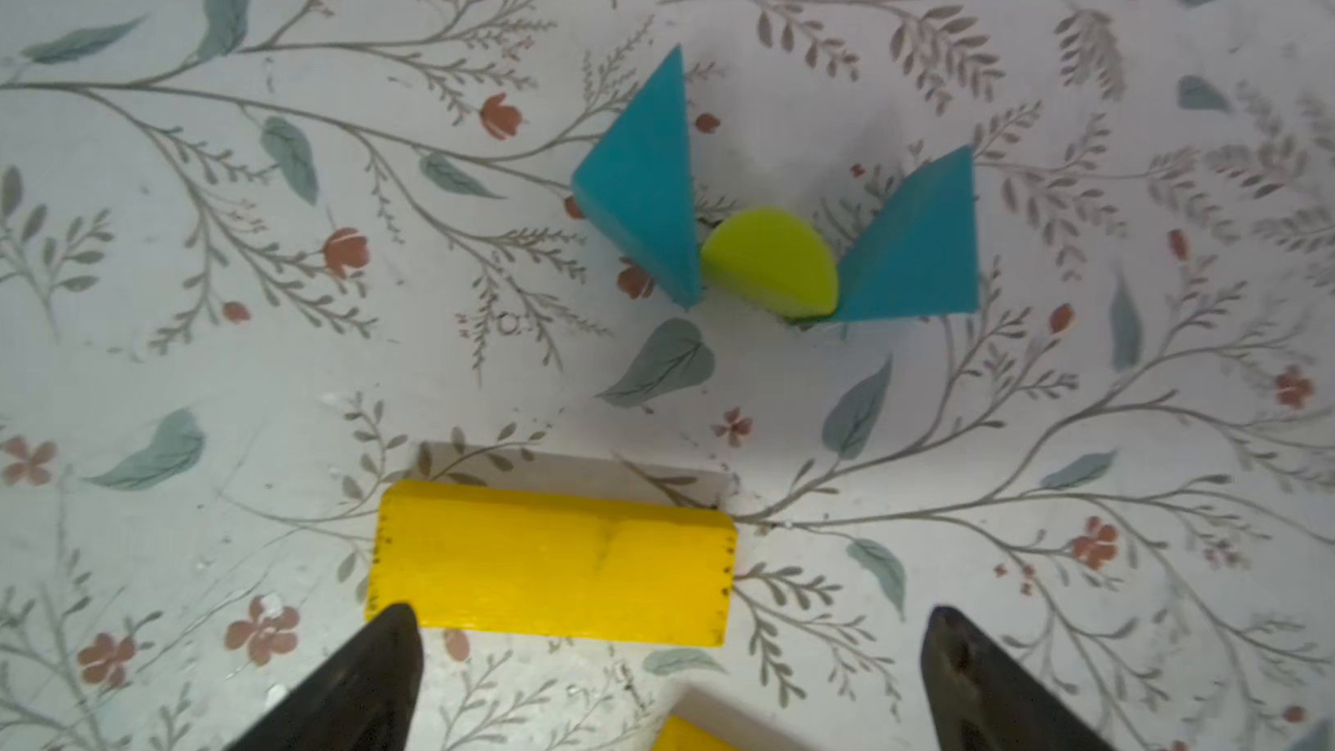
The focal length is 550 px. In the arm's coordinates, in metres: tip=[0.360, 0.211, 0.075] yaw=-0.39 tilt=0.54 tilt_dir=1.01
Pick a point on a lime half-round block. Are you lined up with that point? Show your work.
Lime half-round block: at (769, 259)
Where the gripper would land: (658, 554)
Gap right in the picture ≈ 0.026 m
Gap up in the picture ≈ 0.069 m
Picture right, in the arm's axes = (cos(yaw), sin(yaw)) = (cos(-0.39), sin(-0.39)) = (0.925, -0.380)
Picture up, in the arm's axes = (-sin(yaw), cos(yaw)) = (0.380, 0.925)
Move = gap right · picture right + gap up · picture up = 0.026 · (0.925, -0.380) + 0.069 · (0.380, 0.925) = (0.050, 0.054) m
Target = tip + move = (0.360, 0.211) + (0.050, 0.054) = (0.410, 0.265) m
Distance to move = √(0.050² + 0.054²) = 0.074 m
Lined up (within 0.02 m)? 0.074 ≥ 0.02, so no
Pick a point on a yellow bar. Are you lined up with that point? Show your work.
Yellow bar: at (492, 558)
Where the gripper would land: (658, 554)
Gap right in the picture ≈ -0.041 m
Gap up in the picture ≈ 0.000 m
Picture right, in the arm's axes = (cos(yaw), sin(yaw)) = (cos(-0.39), sin(-0.39)) = (0.925, -0.380)
Picture up, in the arm's axes = (-sin(yaw), cos(yaw)) = (0.380, 0.925)
Move = gap right · picture right + gap up · picture up = -0.041 · (0.925, -0.380) + 0.000 · (0.380, 0.925) = (-0.038, 0.016) m
Target = tip + move = (0.360, 0.211) + (-0.038, 0.016) = (0.322, 0.227) m
Distance to move = √((-0.038)² + 0.016²) = 0.041 m
Lined up (within 0.02 m)? 0.041 ≥ 0.02, so no
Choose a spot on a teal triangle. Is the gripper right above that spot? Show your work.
Teal triangle: at (910, 266)
Where the gripper would land: (658, 554)
Gap right in the picture ≈ 0.062 m
Gap up in the picture ≈ 0.069 m
Picture right, in the arm's axes = (cos(yaw), sin(yaw)) = (cos(-0.39), sin(-0.39)) = (0.925, -0.380)
Picture up, in the arm's axes = (-sin(yaw), cos(yaw)) = (0.380, 0.925)
Move = gap right · picture right + gap up · picture up = 0.062 · (0.925, -0.380) + 0.069 · (0.380, 0.925) = (0.084, 0.040) m
Target = tip + move = (0.360, 0.211) + (0.084, 0.040) = (0.444, 0.251) m
Distance to move = √(0.084² + 0.040²) = 0.093 m
Lined up (within 0.02 m)? 0.093 ≥ 0.02, so no
